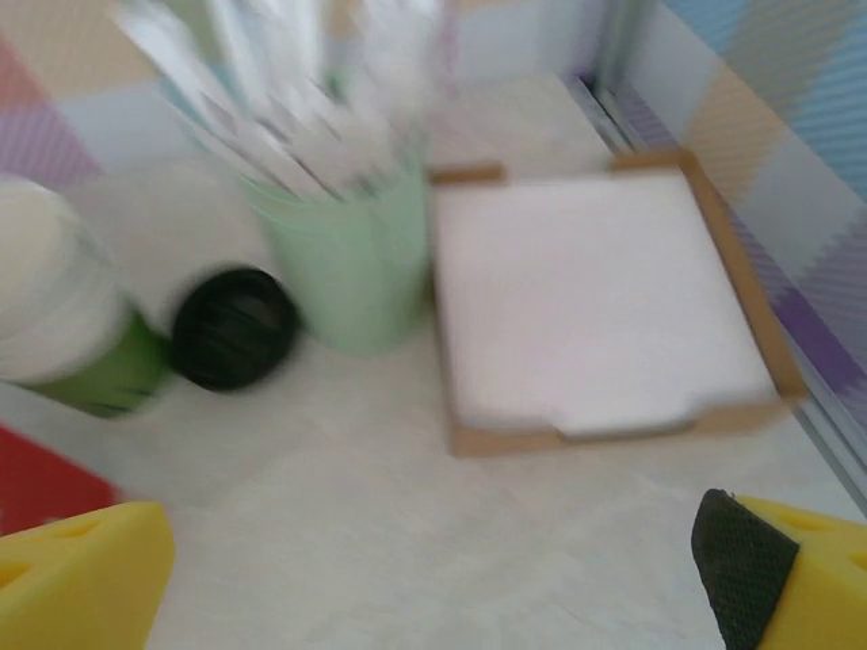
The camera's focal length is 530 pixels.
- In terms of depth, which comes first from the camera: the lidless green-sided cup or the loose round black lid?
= lidless green-sided cup
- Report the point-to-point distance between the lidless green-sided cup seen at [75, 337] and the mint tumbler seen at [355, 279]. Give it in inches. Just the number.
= 5.9
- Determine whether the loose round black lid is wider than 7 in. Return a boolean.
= False
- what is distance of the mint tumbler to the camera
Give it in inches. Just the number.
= 12.5
